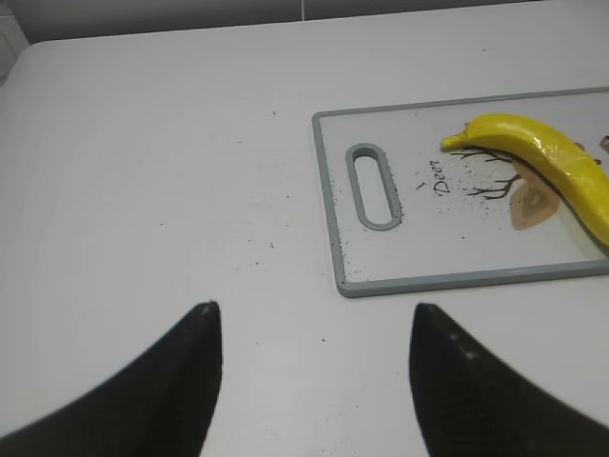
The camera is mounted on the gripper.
1. Work out how far point (432, 279) is from the board near (447, 280).
roughly 1.2 centimetres
2. Work out how far point (147, 278) is from point (269, 80).
Estimated: 28.9 centimetres.
3. Camera-to-point (489, 268) range?
Looks like 38.5 centimetres.
4. i need the depth for the board near (447, 280)
Maybe 37.7 centimetres.
5. Tell me the distance from the camera to point (503, 135).
Its depth is about 44.8 centimetres.
6. I want to know how far point (269, 80) is from the camera.
56.5 centimetres, roughly.
7. Find the distance between point (432, 279) and the camera.
I'd estimate 37.8 centimetres.
